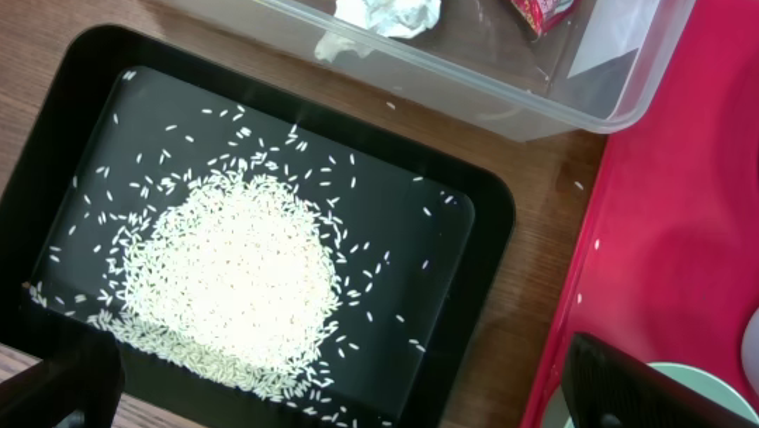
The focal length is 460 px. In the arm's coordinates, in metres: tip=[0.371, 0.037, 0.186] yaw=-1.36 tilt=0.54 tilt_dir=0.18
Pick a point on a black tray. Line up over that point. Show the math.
Black tray: at (125, 75)
Going straight down, the gripper lands at: (339, 274)
Error right in the picture ~ -0.136 m
Error up in the picture ~ 0.123 m
Picture right, in the arm's axes = (cos(yaw), sin(yaw)) = (cos(-1.36), sin(-1.36)) = (0.209, -0.978)
Picture up, in the arm's axes = (-sin(yaw), cos(yaw)) = (0.978, 0.209)
Move = error right * picture right + error up * picture up = -0.136 * (0.209, -0.978) + 0.123 * (0.978, 0.209) = (0.092, 0.159) m
New position = tip + move = (0.371, 0.037) + (0.092, 0.159) = (0.463, 0.196) m
Distance to move = sqrt(0.092**2 + 0.159**2) = 0.184 m
Lined up already (within 0.02 m)? 0.184 >= 0.02, so no
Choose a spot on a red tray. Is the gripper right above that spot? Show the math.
Red tray: at (685, 256)
Going straight down, the gripper lands at: (339, 274)
Error right in the picture ~ 0.224 m
Error up in the picture ~ 0.011 m
Picture right, in the arm's axes = (cos(yaw), sin(yaw)) = (cos(-1.36), sin(-1.36)) = (0.209, -0.978)
Picture up, in the arm's axes = (-sin(yaw), cos(yaw)) = (0.978, 0.209)
Move = error right * picture right + error up * picture up = 0.224 * (0.209, -0.978) + 0.011 * (0.978, 0.209) = (0.058, -0.217) m
New position = tip + move = (0.371, 0.037) + (0.058, -0.217) = (0.429, -0.180) m
Distance to move = sqrt(0.058**2 + (-0.217)**2) = 0.225 m
Lined up (within 0.02 m)? 0.225 >= 0.02, so no
